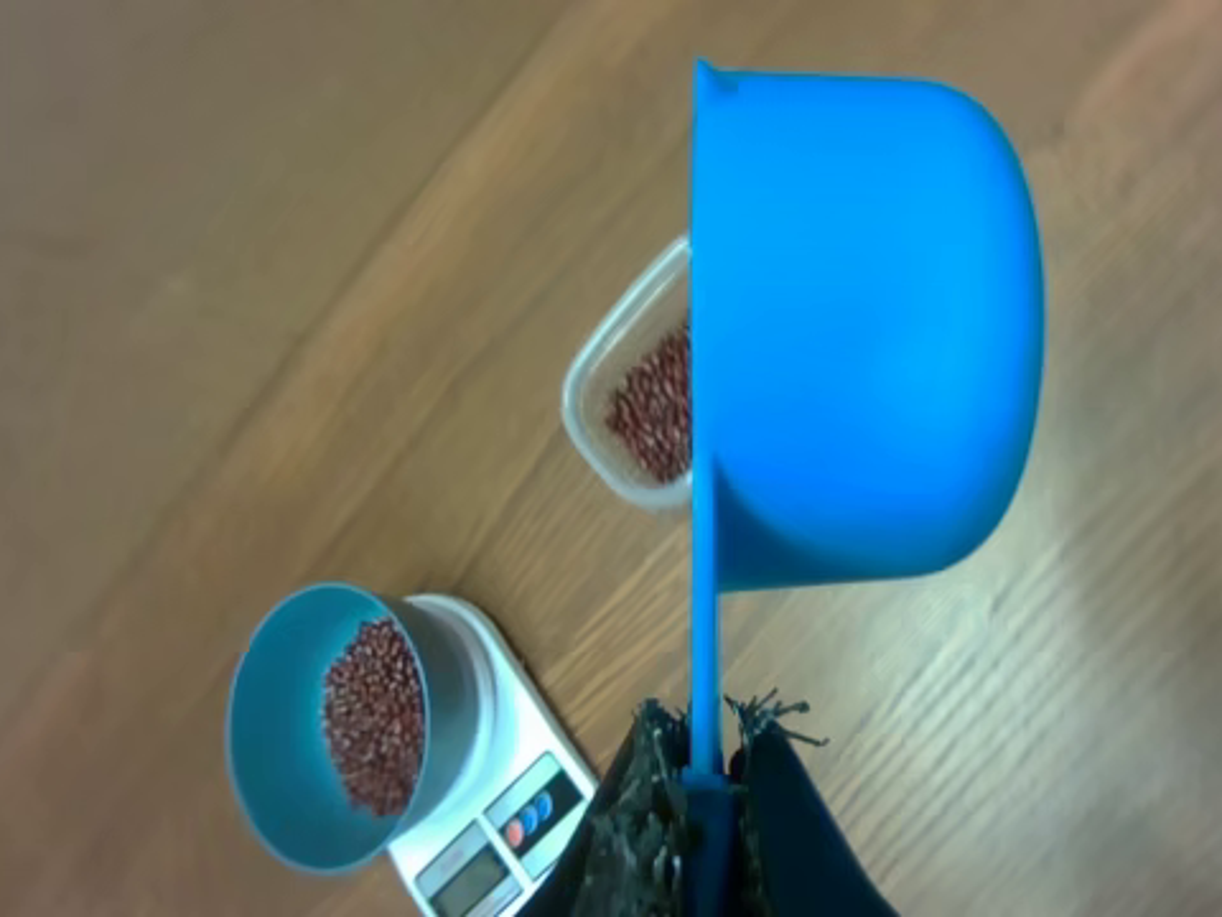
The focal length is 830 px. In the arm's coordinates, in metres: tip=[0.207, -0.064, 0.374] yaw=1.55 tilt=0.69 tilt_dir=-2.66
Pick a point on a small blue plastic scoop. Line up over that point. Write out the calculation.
Small blue plastic scoop: pixel (866, 314)
Spot straight below the gripper: (999, 629)
Gap right in the image ~ 0.017 m (as if seen from straight overhead; perspective puts the point's pixel left of the landing spot)
Gap up in the image ~ 0.051 m
Image right, in the arm's axes = (cos(yaw), sin(yaw)) = (cos(1.55), sin(1.55)) = (0.021, 1.000)
Image up, in the arm's axes = (-sin(yaw), cos(yaw)) = (-1.000, 0.021)
Move = gap right * image right + gap up * image up = 0.017 * (0.021, 1.000) + 0.051 * (-1.000, 0.021) = (-0.051, 0.018) m
Target = tip + move = (0.207, -0.064) + (-0.051, 0.018) = (0.156, -0.046) m
Distance to move = sqrt((-0.051)**2 + 0.018**2) = 0.054 m
Lined up before the move (within 0.02 m)? 0.054 >= 0.02, so no
